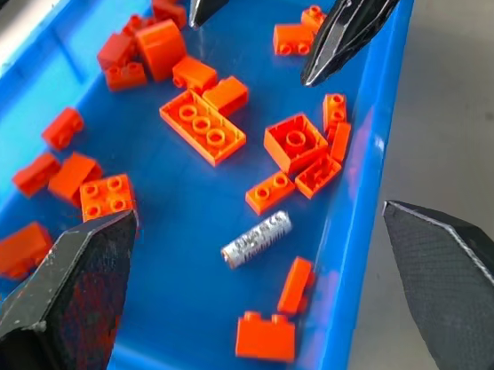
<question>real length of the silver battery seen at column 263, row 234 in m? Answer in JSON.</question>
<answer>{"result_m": 0.045}</answer>
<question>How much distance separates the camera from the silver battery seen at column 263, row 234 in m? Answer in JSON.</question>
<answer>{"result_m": 0.204}</answer>
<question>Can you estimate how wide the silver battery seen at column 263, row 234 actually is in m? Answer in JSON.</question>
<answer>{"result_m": 0.013}</answer>
